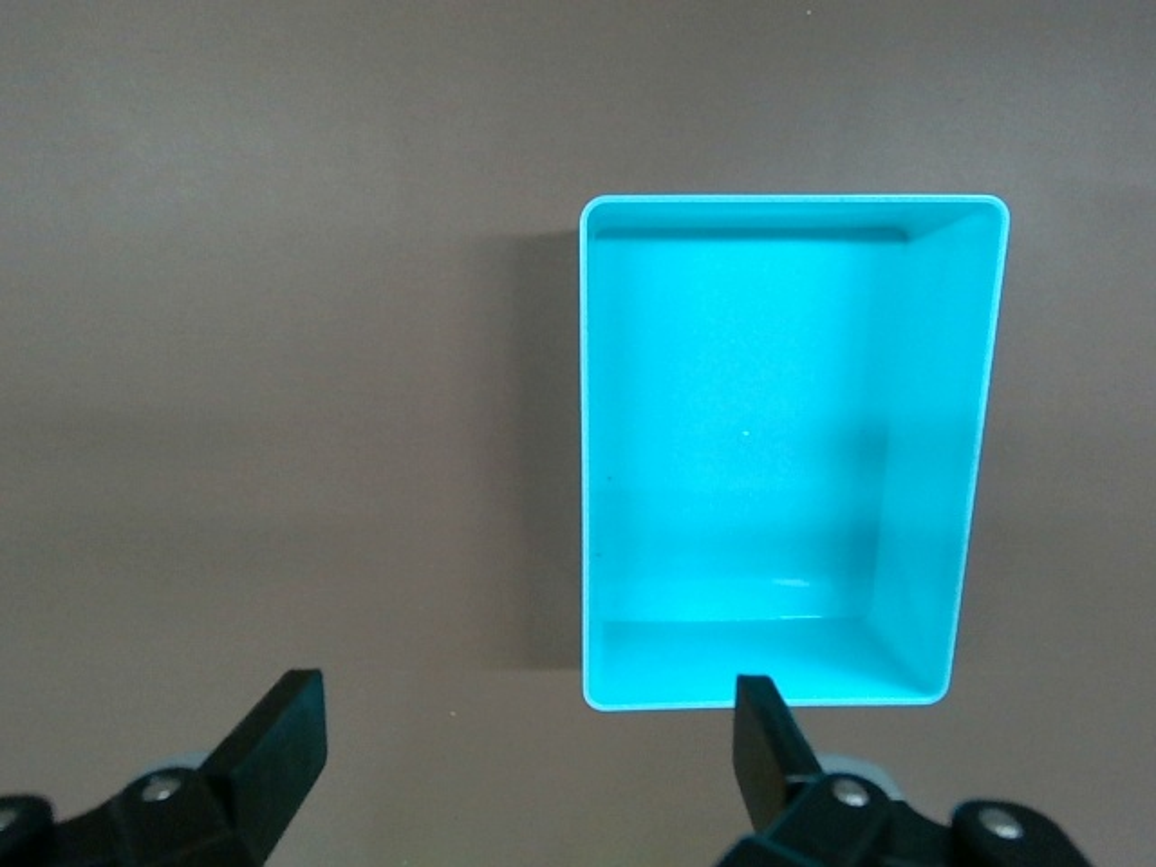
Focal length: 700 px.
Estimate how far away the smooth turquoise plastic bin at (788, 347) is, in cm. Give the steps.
True size ≈ 25.4 cm
Edges: (584, 452), (978, 452)
Size in pixels = 978 - 584 = 394 px
Distance = focal length · true size / size in pixels = 700 · 25.4 / 394 = 45.1 cm
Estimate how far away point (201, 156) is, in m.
0.465
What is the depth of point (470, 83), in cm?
45.7
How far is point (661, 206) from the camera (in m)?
0.395
